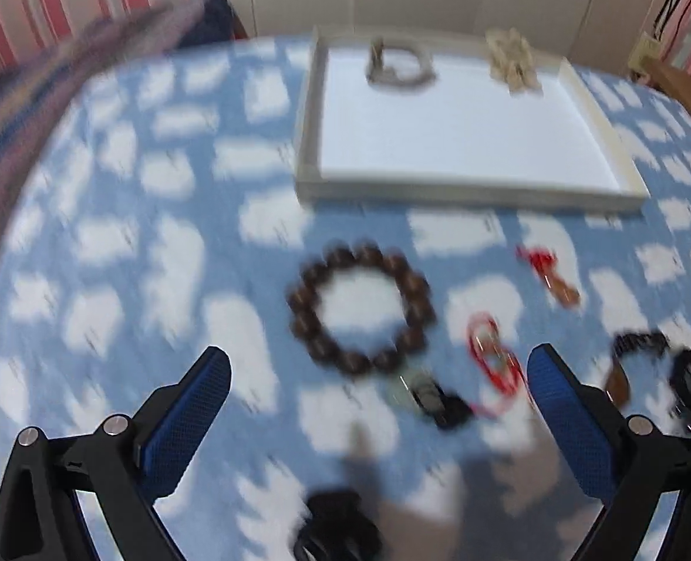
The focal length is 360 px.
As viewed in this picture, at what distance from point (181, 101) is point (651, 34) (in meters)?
1.36

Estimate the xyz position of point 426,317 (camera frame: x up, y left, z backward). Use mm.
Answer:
(-24, -51, -227)

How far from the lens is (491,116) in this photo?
0.33 metres

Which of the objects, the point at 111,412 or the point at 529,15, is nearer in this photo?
the point at 111,412

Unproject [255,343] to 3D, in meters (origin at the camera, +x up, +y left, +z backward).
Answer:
(-0.042, 0.059, -0.232)

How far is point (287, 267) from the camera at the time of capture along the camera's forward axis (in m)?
0.26

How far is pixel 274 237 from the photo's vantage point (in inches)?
10.52

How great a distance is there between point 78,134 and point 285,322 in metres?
0.35

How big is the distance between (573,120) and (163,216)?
0.45 meters

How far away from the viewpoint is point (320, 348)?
0.711ft

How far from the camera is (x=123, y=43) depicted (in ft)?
2.74

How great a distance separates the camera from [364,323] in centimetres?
23.9

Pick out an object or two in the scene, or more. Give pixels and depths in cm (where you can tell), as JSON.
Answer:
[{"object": "pale bangle", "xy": [397, 66]}, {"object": "brown bead bracelet", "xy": [359, 315]}, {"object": "white tray", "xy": [605, 149], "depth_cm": 30.9}]

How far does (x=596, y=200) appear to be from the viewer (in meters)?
0.26

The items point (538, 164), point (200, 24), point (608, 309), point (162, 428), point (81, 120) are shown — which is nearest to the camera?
point (162, 428)

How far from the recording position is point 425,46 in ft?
1.18

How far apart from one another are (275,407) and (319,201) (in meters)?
0.15
